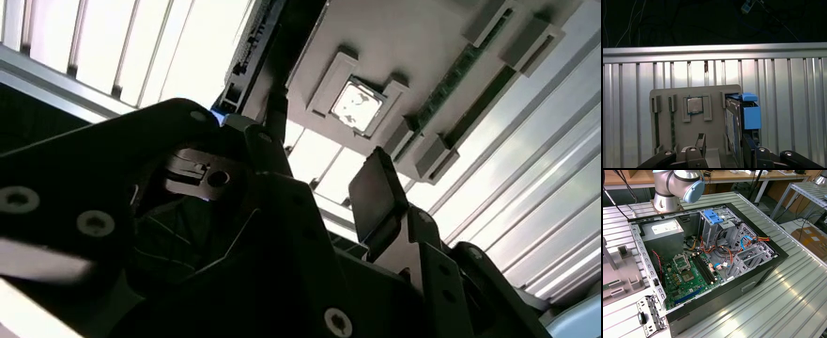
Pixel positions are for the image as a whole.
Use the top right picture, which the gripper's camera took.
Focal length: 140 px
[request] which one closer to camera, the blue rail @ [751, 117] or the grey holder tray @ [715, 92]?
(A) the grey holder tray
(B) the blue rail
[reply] (B)
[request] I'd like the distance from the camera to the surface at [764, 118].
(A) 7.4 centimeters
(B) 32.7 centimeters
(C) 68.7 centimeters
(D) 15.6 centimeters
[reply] (B)
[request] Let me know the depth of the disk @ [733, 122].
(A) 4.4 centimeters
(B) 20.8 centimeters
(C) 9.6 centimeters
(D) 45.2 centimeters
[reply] (B)
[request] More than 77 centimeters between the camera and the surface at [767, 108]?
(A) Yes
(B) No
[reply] (B)
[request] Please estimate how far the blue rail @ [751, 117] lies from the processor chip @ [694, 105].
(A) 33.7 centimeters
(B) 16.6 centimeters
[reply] (B)
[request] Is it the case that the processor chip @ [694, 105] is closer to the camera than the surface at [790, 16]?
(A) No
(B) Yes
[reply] (B)
